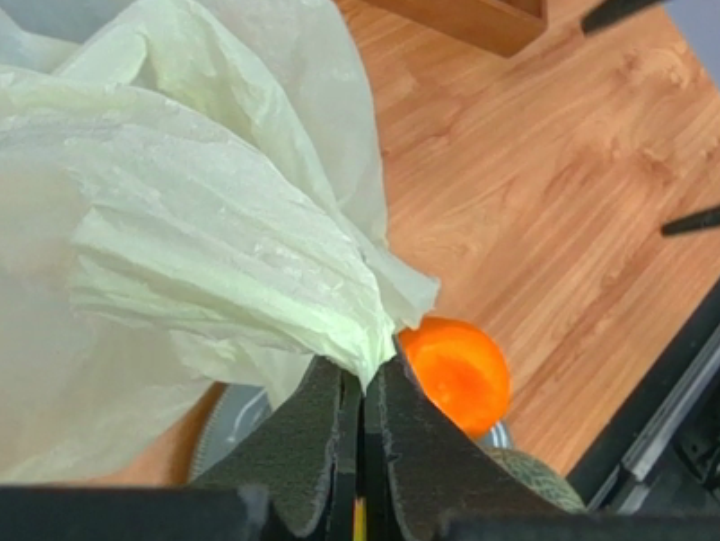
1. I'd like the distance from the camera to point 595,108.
0.677 m
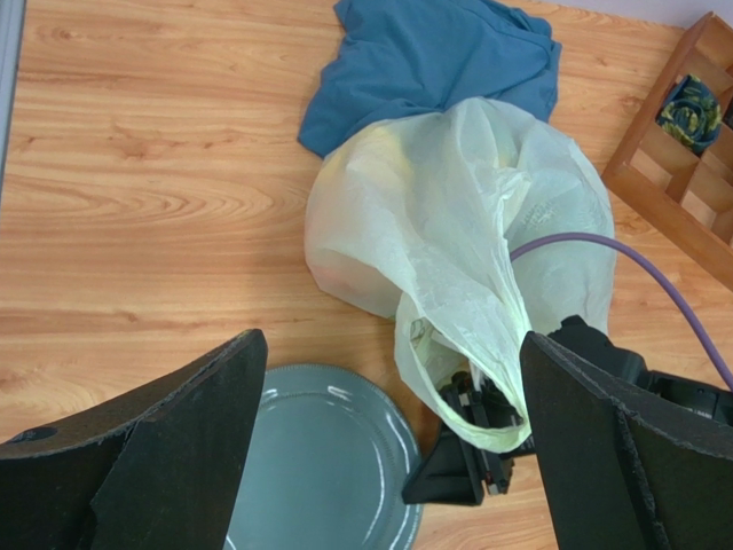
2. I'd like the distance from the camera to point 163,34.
0.548 m
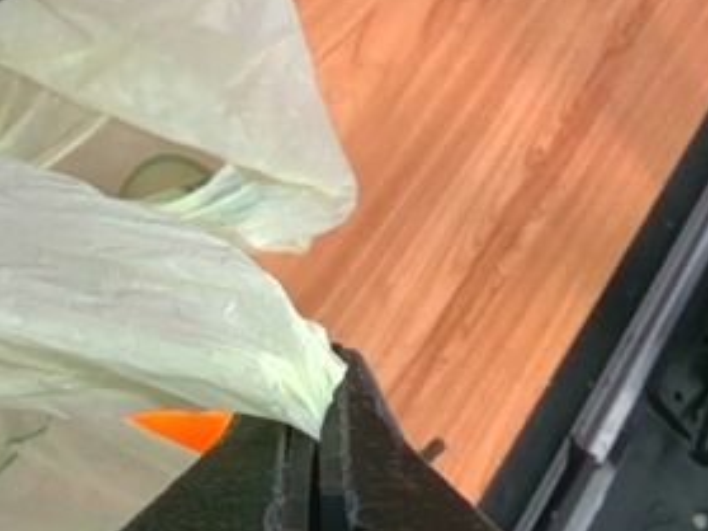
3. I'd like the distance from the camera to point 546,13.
0.581 m
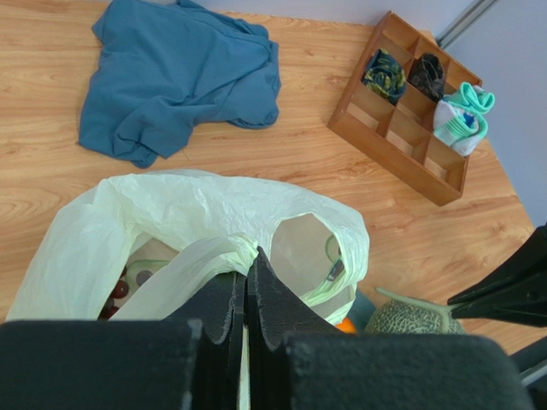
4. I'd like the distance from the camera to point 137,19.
0.515 m
